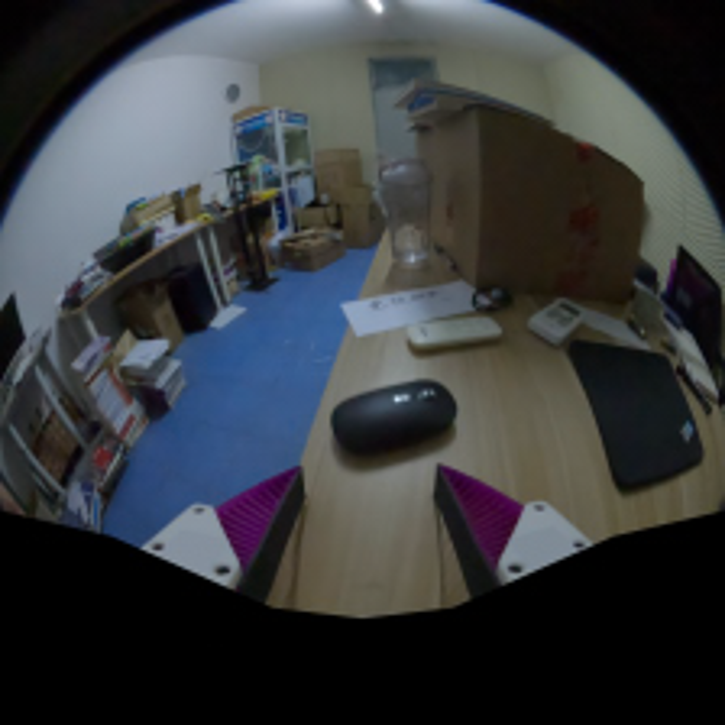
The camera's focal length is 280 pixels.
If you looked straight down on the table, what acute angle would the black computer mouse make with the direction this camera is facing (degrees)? 79
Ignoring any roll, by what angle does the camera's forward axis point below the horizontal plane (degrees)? 39
